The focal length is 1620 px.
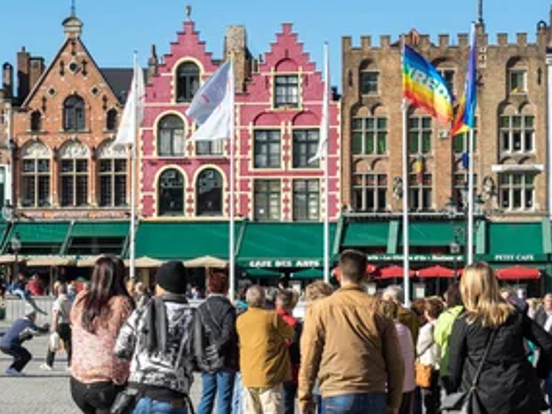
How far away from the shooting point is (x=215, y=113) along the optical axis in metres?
38.3

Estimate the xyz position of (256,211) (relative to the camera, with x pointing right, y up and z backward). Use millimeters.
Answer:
(-714, -178, -59829)

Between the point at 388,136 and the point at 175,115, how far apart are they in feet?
26.0

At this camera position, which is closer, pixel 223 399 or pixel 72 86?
pixel 223 399

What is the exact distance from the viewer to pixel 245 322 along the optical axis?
14.4 metres

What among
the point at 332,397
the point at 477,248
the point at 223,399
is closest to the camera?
the point at 332,397

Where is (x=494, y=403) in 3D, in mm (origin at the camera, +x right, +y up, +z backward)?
(1266, -1139, -9484)

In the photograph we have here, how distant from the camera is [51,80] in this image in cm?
6056

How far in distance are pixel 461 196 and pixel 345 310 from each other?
5004 cm

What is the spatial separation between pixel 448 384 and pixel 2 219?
50.1 metres

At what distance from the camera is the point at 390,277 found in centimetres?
5715

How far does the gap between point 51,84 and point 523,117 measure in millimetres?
17550

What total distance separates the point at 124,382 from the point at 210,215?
4949 centimetres

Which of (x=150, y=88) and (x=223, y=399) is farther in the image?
(x=150, y=88)

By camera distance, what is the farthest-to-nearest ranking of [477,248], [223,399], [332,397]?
[477,248], [223,399], [332,397]

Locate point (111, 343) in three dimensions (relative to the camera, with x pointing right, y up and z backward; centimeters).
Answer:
(-104, -86, -1022)

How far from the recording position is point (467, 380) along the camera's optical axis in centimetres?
963

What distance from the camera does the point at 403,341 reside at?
1404 cm

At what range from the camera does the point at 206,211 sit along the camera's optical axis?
5992cm

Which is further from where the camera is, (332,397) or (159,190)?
(159,190)

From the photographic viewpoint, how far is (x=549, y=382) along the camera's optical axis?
1516 cm

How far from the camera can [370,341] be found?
31.3ft

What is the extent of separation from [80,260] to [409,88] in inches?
884
